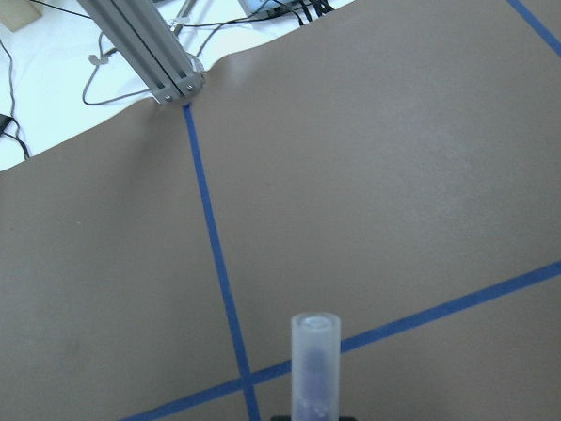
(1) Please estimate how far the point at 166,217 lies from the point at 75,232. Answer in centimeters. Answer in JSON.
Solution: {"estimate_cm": 12.6}
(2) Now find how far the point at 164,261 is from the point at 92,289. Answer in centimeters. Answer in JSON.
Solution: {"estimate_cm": 9.1}
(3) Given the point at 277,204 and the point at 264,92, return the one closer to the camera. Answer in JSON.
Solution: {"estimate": "point at 277,204"}
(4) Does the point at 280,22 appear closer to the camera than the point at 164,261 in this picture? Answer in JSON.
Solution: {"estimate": false}
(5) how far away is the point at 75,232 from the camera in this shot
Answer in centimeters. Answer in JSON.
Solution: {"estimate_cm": 52.9}
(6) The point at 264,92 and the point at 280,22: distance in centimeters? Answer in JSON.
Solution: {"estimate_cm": 25.7}
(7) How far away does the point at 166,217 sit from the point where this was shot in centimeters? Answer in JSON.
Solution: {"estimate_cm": 49.5}
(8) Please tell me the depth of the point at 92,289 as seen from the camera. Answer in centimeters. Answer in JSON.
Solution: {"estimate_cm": 48.2}
